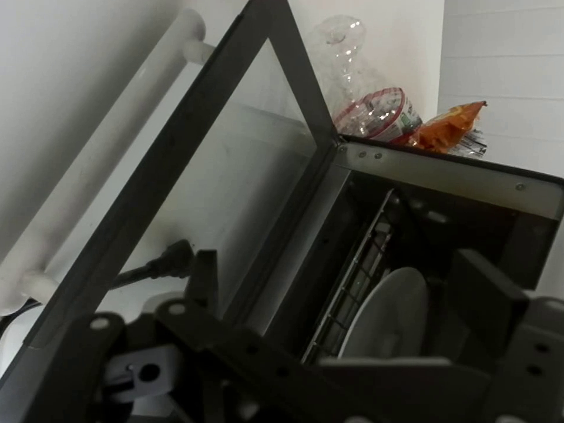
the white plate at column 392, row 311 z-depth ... 40 centimeters.
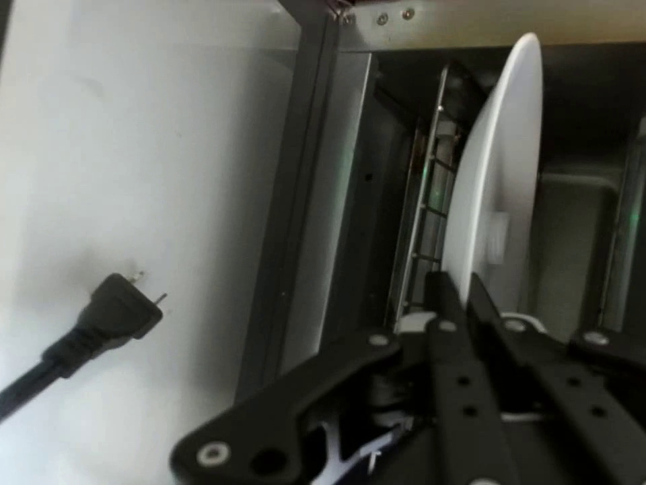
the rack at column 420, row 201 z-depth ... 23 centimeters.
